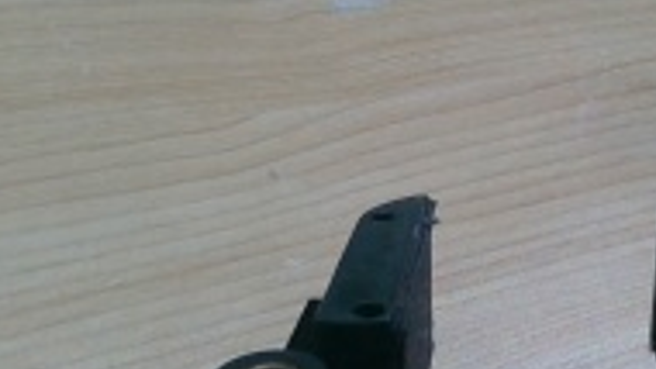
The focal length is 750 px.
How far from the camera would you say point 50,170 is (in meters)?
0.200

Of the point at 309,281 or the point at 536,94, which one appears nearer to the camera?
the point at 309,281

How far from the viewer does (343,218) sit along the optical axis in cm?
18.6

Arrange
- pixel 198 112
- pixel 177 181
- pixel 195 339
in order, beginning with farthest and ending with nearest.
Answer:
pixel 198 112 → pixel 177 181 → pixel 195 339

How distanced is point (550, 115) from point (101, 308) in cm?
13.2

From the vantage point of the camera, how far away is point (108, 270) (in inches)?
6.88

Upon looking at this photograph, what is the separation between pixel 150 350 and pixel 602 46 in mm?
176

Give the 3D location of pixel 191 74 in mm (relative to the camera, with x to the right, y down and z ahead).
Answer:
(-38, -32, 231)

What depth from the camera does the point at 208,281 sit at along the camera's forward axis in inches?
6.79

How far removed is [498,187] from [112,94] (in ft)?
0.361

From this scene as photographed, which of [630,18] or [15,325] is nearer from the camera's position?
[15,325]

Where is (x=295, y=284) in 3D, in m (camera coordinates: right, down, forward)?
(-0.007, 0.022, 0.171)

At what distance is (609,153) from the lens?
20.5 cm

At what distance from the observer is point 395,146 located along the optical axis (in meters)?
0.207

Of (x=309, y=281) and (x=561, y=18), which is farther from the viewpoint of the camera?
(x=561, y=18)

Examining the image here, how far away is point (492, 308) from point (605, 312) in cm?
2.7

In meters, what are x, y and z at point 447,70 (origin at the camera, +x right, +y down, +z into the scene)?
(0.038, -0.036, 0.235)

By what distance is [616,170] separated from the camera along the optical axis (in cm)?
20.0

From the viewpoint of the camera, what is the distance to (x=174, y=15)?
25.5 cm

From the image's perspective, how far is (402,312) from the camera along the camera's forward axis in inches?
2.97

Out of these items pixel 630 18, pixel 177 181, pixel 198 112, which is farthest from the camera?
pixel 630 18

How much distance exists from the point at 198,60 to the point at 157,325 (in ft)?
0.324

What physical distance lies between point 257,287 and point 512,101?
10.0cm
